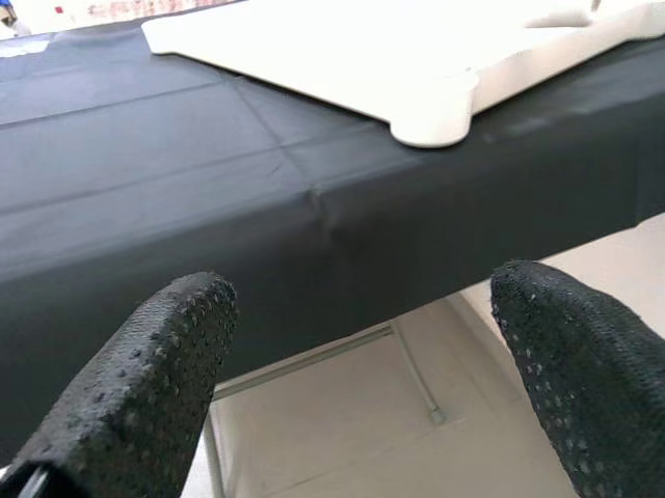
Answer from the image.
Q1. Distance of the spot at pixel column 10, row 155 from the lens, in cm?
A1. I'd estimate 33.4 centimetres.

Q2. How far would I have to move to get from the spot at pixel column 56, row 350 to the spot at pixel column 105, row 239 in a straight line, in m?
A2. Just about 0.062 metres.

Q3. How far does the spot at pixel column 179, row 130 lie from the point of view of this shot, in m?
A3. I'd estimate 0.347 metres.

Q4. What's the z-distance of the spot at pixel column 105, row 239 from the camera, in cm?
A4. I'd estimate 23.2 centimetres.

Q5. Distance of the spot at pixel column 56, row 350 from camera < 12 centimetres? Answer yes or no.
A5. no

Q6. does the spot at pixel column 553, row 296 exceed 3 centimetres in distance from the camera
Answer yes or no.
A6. yes

